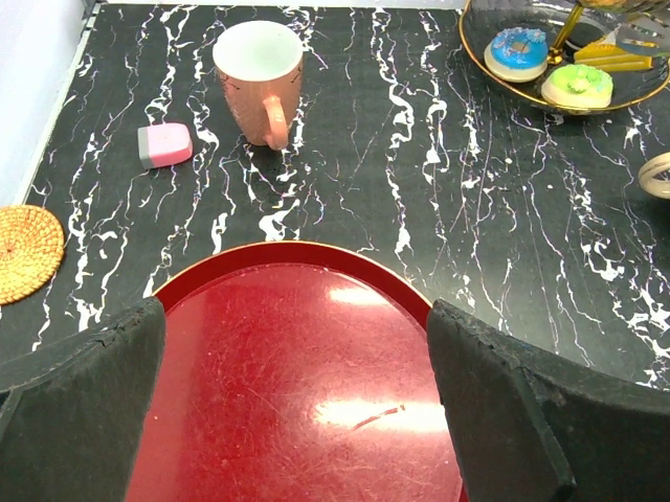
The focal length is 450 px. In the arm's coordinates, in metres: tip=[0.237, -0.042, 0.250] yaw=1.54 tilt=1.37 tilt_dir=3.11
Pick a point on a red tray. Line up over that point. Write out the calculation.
Red tray: at (295, 415)
Going straight down, the gripper lands at: (300, 420)
Offset right in the image ≈ -0.003 m
Offset up in the image ≈ 0.004 m
Image right, in the arm's axes = (cos(yaw), sin(yaw)) = (cos(1.54), sin(1.54)) = (0.031, 1.000)
Image up, in the arm's axes = (-sin(yaw), cos(yaw)) = (-1.000, 0.031)
Move = offset right × image right + offset up × image up = -0.003 × (0.031, 1.000) + 0.004 × (-1.000, 0.031) = (-0.004, -0.003) m
Target = tip + move = (0.237, -0.042) + (-0.004, -0.003) = (0.233, -0.045) m
Distance to move = √((-0.004)² + (-0.003)²) = 0.005 m
Already lined up (within 0.02 m)? 0.005 < 0.02, so yes
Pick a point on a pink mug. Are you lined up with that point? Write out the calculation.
Pink mug: at (259, 47)
Going straight down, the gripper lands at: (300, 420)
Offset right in the image ≈ -0.039 m
Offset up in the image ≈ 0.313 m
Image right, in the arm's axes = (cos(yaw), sin(yaw)) = (cos(1.54), sin(1.54)) = (0.031, 1.000)
Image up, in the arm's axes = (-sin(yaw), cos(yaw)) = (-1.000, 0.031)
Move = offset right × image right + offset up × image up = -0.039 × (0.031, 1.000) + 0.313 × (-1.000, 0.031) = (-0.314, -0.029) m
Target = tip + move = (0.237, -0.042) + (-0.314, -0.029) = (-0.077, -0.071) m
Distance to move = √((-0.314)² + (-0.029)²) = 0.315 m
Lined up (within 0.02 m)? 0.315 ≥ 0.02, so no
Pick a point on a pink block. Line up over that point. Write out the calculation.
Pink block: at (163, 140)
Going straight down, the gripper lands at: (300, 420)
Offset right in the image ≈ -0.141 m
Offset up in the image ≈ 0.271 m
Image right, in the arm's axes = (cos(yaw), sin(yaw)) = (cos(1.54), sin(1.54)) = (0.031, 1.000)
Image up, in the arm's axes = (-sin(yaw), cos(yaw)) = (-1.000, 0.031)
Move = offset right × image right + offset up × image up = -0.141 × (0.031, 1.000) + 0.271 × (-1.000, 0.031) = (-0.275, -0.133) m
Target = tip + move = (0.237, -0.042) + (-0.275, -0.133) = (-0.038, -0.175) m
Distance to move = √((-0.275)² + (-0.133)²) = 0.305 m
Already lined up (within 0.02 m)? 0.305 ≥ 0.02, so no
